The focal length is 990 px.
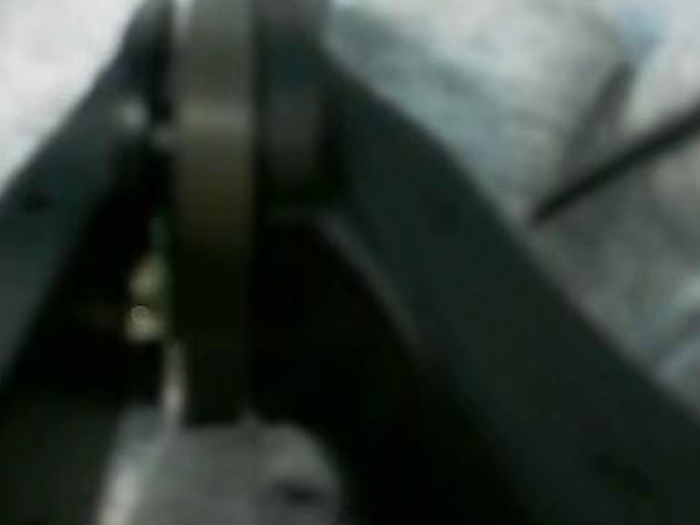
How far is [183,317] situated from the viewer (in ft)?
0.316

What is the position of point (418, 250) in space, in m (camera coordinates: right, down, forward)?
(0.005, -0.001, 0.078)

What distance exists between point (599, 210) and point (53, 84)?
7.3 cm

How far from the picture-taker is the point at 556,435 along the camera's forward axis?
0.213ft

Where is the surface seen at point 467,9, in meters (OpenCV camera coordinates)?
(0.013, -0.028, 0.111)

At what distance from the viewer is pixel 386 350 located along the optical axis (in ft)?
0.259

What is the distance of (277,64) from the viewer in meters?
0.095

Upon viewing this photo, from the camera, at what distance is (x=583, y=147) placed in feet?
0.375

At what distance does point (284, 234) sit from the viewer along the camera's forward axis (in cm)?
9.2

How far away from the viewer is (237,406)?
4.09 inches

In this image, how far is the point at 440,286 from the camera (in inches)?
2.96

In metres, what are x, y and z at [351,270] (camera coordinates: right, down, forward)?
(0.000, 0.000, 0.082)

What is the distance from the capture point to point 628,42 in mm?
119

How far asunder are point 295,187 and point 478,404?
0.031 m
